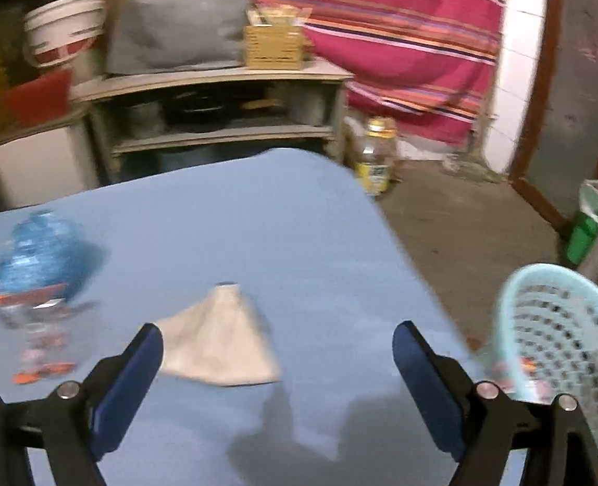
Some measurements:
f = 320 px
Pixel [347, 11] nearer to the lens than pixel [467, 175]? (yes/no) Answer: yes
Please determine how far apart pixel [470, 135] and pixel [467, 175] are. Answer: 24 cm
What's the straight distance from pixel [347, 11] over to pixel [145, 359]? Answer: 134 cm
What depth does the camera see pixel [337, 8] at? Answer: 100 cm
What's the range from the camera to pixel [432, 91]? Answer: 131 cm
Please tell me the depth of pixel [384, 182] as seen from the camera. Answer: 128 cm
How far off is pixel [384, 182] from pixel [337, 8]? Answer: 74 cm
